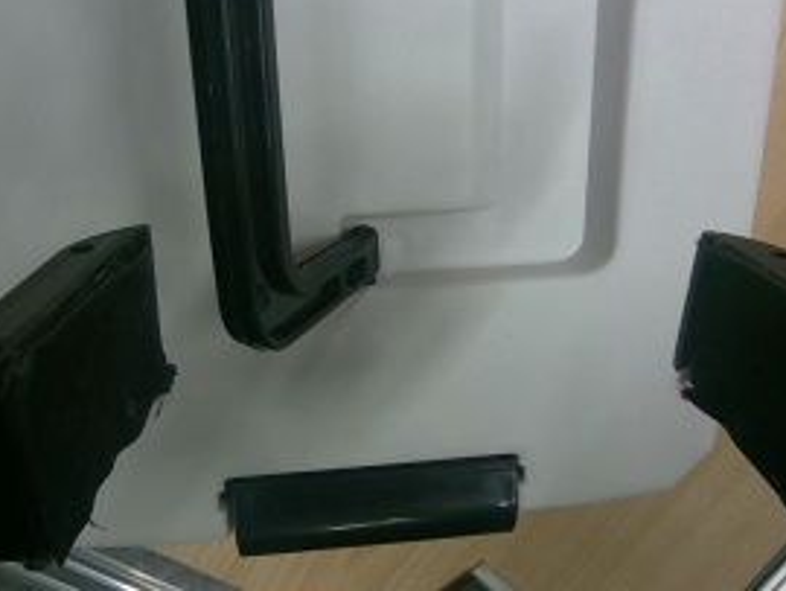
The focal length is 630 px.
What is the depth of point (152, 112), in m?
0.128
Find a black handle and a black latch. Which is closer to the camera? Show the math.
Black handle: at (245, 155), depth: about 9.1 cm
Black latch: at (376, 505), depth: about 15.2 cm
Depths: 9.1 < 15.2
Closer to the camera: black handle
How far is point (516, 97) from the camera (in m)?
0.135
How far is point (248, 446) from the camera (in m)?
0.150
